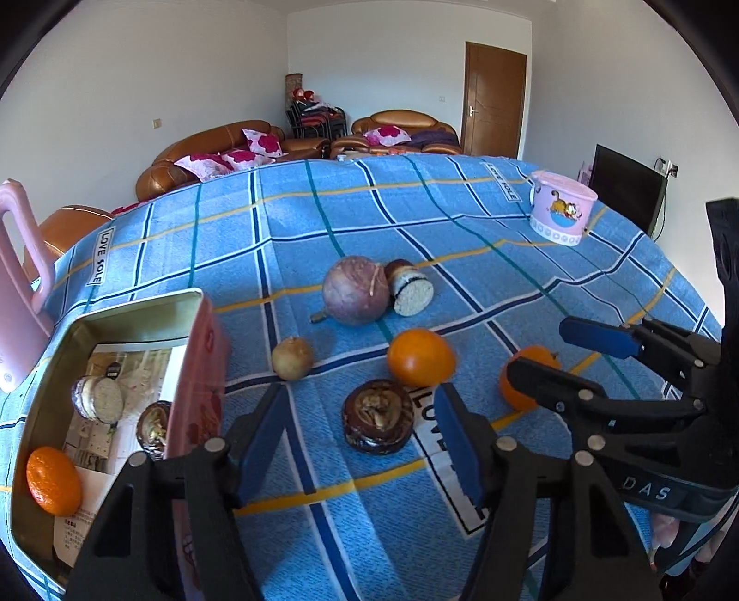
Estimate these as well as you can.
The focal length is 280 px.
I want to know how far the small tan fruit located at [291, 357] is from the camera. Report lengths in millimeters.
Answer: Approximately 158 mm.
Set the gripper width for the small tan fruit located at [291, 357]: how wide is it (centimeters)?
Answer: Approximately 2.5 cm.
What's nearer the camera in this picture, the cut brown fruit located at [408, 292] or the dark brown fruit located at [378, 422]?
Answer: The dark brown fruit.
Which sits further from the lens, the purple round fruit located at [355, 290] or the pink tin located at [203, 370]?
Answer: The purple round fruit.
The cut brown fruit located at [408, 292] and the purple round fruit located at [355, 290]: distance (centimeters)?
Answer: Approximately 4.2 cm.
